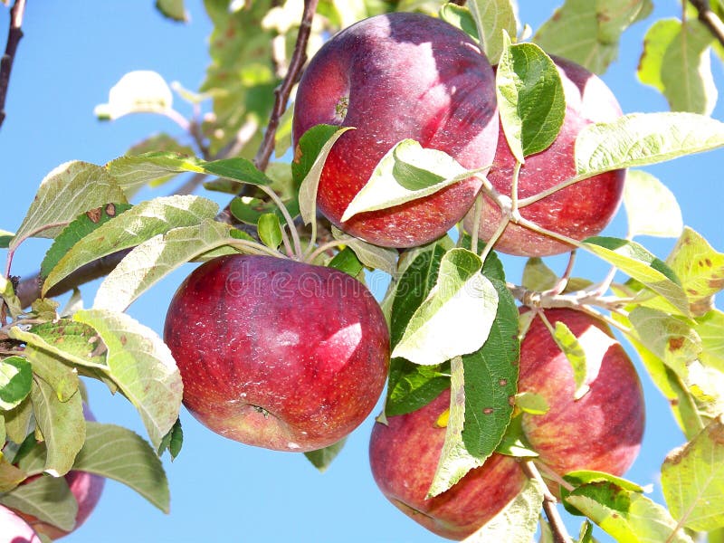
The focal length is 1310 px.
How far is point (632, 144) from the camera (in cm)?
42.5
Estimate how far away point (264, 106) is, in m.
0.58
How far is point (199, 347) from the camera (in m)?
0.45
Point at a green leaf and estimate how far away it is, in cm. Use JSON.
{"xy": [491, 378], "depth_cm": 44.6}
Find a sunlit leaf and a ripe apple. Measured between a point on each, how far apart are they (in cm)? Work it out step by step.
Sunlit leaf: at (140, 367), depth ≈ 41.1 cm
Ripe apple: at (397, 109), depth ≈ 44.3 cm
Offset in the image plane ≈ 11.8 cm
Depth offset = 44.3 - 41.1 = 3.2 cm
Total distance = √(offset in the image plane² + depth offset²) = √(11.8² + 3.2²) = 12.2 cm
